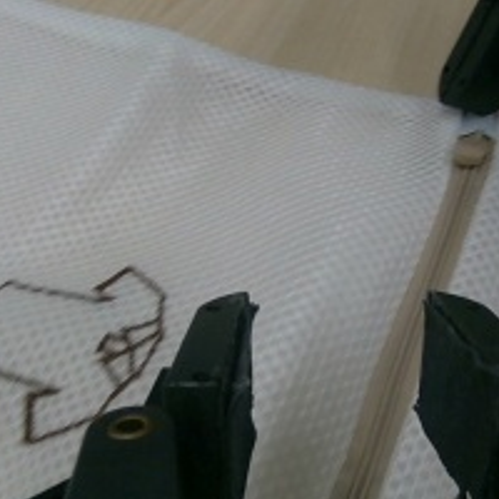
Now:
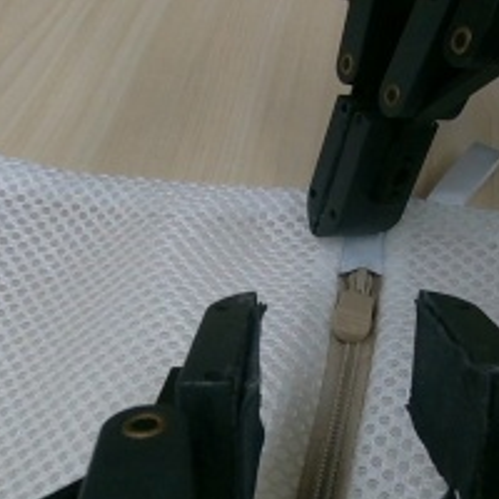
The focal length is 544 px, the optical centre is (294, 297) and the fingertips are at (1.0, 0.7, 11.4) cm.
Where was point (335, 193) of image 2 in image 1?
[467, 66]
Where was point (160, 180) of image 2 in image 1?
[323, 77]
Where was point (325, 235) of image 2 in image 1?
[451, 104]
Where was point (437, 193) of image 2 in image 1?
out of view
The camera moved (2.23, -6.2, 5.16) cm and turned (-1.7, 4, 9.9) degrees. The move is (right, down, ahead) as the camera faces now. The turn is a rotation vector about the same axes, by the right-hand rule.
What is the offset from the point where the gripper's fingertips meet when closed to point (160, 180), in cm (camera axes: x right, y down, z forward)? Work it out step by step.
In image 1: (323, 77)
Lens distortion: small
Without the rotation = (323, 77) rotated by (1.7, -4, -9.9) degrees = (245, 59)
Parallax in y = 59 − 180 = -121 px
Pixels from centre = 59 − 297 = -238 px
Depth = (focal length × move down − pixels from centre × move ahead) / parallax = (544 × (-6.2) − (-238) × 5.16) / (-121) = (-3372.8 − (-1228.08)) / (-121) = -2144.72 / (-121) = 17.7 cm
Right of the camera = (x − centre x) × depth / focal length = (160 − 294) × 17.7 / 544 = -4.4 cm
Down from the camera = (y − centre y) × depth / focal length = (180 − 297) × 17.7 / 544 = -3.8 cm
From the fingertips = (right, down, depth) − fingertips = (-4.4, -3.8, 17.7) − (1.0, 0.7, 11.4) = (-5.4, -4.5, 6.3) cm
If I closed now, would that point be between the fingertips? no
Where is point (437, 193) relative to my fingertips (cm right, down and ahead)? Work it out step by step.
In image 1: out of view, so can't triangulate
Estimated depth ≈ 16.8 cm
Right of the camera = (x − centre x) × depth / focal length = (437 − 294) × 16.8 / 544 = 4.4 cm
Down from the camera = (y − centre y) × depth / focal length = (193 − 297) × 16.8 / 544 = -3.2 cm
From the fingertips = (right, down, depth) − fingertips = (4.4, -3.2, 16.8) − (1.0, 0.7, 11.4) = (3.4, -3.9, 5.4) cm
If I closed now, would that point be between the fingertips? no
